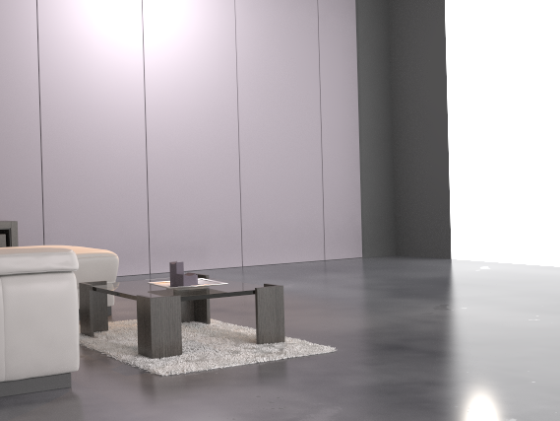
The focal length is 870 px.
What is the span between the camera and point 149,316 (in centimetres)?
382

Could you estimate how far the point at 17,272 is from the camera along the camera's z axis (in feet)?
10.5

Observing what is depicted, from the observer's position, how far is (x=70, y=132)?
25.1 ft

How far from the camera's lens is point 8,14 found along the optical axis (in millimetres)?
7348

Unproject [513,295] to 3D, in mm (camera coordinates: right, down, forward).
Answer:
(1552, 564, 5894)

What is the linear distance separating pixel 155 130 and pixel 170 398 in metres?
5.24

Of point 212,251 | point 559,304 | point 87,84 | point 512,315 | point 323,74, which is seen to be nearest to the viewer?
point 512,315

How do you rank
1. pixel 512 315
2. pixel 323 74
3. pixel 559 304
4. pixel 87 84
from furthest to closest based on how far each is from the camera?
pixel 323 74, pixel 87 84, pixel 559 304, pixel 512 315

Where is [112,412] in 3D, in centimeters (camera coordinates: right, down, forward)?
(-57, 68, 294)

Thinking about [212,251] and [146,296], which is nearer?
[146,296]

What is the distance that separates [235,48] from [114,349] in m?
5.05

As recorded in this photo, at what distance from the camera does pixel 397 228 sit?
31.7ft

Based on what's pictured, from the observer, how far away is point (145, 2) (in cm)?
804

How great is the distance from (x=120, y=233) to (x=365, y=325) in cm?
375

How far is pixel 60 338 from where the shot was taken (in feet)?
10.8

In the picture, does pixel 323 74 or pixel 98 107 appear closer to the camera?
pixel 98 107

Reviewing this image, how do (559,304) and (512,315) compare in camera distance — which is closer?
(512,315)

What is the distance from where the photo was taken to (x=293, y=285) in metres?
6.82

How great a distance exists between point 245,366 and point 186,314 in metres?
1.26

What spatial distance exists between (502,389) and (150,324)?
4.97ft

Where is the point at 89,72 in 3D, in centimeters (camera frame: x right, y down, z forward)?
(-171, -124, 774)

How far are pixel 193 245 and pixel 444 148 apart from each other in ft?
9.12

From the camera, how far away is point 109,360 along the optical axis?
387cm
